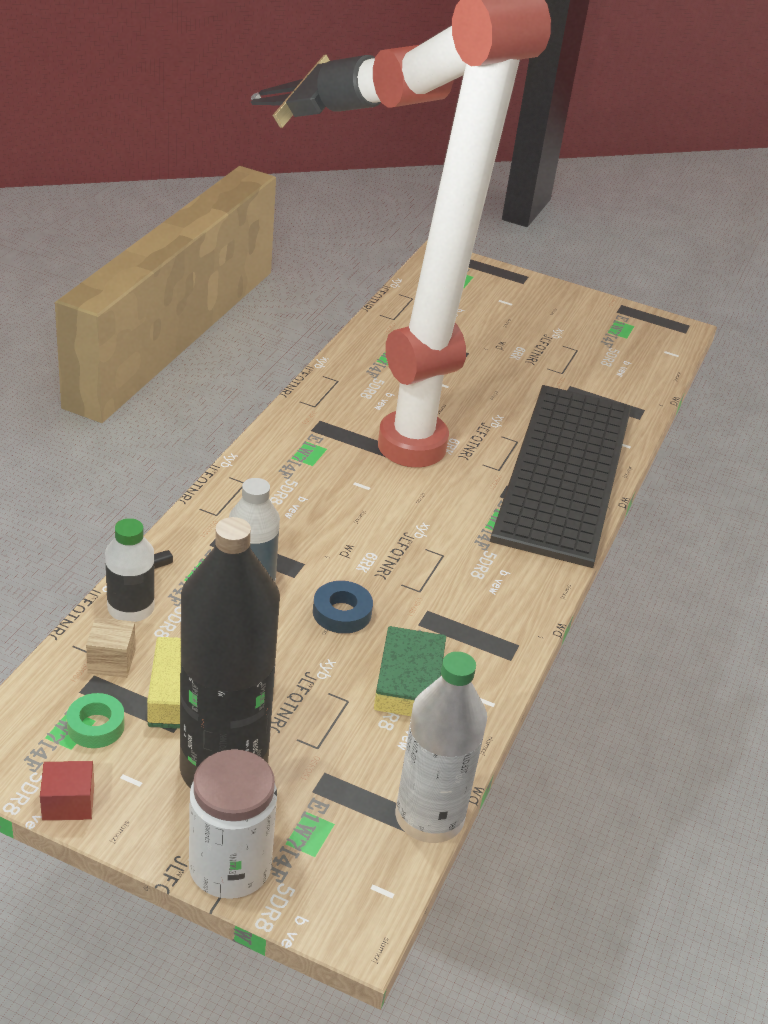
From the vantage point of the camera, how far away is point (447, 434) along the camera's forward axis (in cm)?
176.7

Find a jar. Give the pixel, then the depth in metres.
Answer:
[232,823], 1.156 metres

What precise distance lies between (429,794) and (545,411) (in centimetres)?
75.1

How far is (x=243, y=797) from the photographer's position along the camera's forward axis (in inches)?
45.59

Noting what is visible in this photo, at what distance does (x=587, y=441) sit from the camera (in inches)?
71.64

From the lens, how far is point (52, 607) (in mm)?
2378

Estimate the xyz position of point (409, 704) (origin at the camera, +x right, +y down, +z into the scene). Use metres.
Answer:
(0.027, 0.202, 1.407)

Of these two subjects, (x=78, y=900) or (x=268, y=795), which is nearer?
(x=268, y=795)

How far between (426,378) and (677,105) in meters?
2.771

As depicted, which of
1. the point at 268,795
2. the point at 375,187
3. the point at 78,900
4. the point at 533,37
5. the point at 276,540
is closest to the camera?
the point at 268,795

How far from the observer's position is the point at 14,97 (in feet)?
11.260

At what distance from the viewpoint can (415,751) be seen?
1.234 m

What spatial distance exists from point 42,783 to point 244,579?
29.7 centimetres

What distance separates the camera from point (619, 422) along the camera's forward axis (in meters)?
1.857

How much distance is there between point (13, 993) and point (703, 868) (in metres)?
1.037

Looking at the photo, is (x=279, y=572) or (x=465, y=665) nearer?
(x=465, y=665)

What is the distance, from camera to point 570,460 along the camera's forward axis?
1.777m

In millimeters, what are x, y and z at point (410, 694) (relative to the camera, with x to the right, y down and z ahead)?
(28, 191, 1401)
